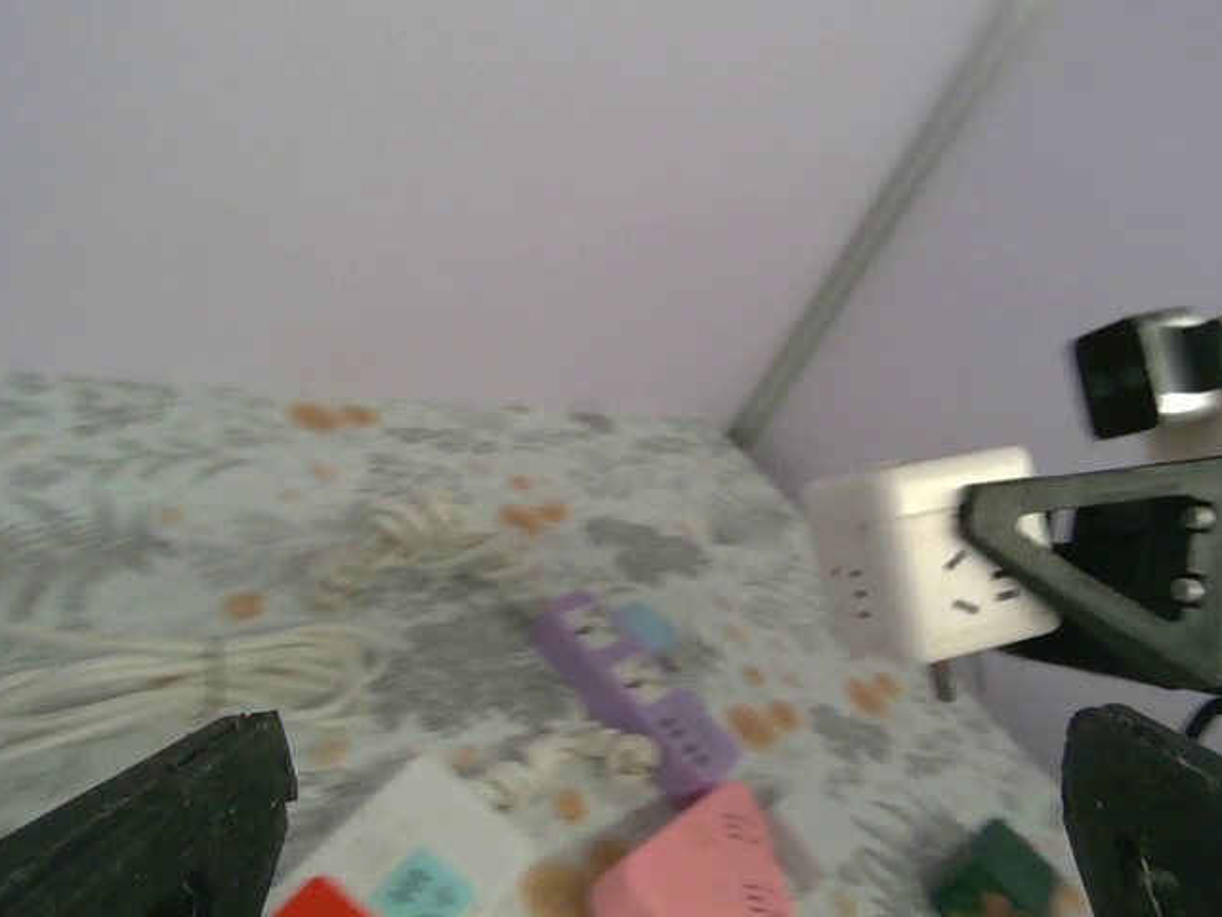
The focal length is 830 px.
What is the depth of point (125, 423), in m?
0.55
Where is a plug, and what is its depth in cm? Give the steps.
Pixel: (592, 650)
Edge pixels: (549, 603), (715, 783)
Apparent size = sqrt((715 - 549)**2 + (783 - 603)**2) = 245 px
True size ~ 15.6 cm
Depth = focal length * true size / apparent size = 830 * 15.6 / 245 = 52.8 cm
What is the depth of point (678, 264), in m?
0.81
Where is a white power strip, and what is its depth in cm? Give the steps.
Pixel: (923, 602)
Edge pixels: (914, 463), (948, 658)
Apparent size = sqrt((948 - 914)**2 + (658 - 463)**2) = 198 px
True size ~ 5.7 cm
Depth = focal length * true size / apparent size = 830 * 5.7 / 198 = 23.9 cm
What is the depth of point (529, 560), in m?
0.62
